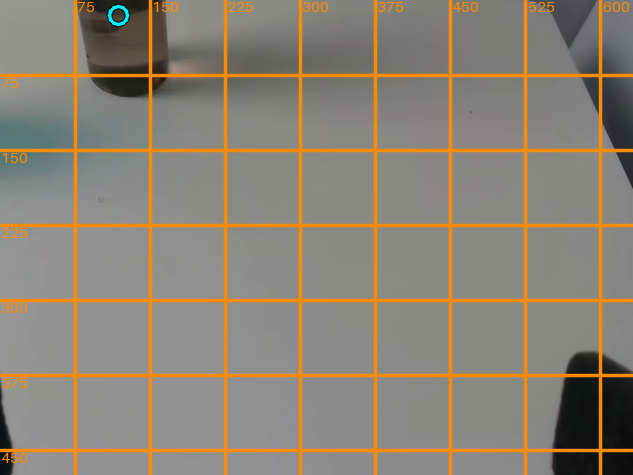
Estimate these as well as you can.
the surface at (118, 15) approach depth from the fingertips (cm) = 42.0
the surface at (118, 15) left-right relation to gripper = left
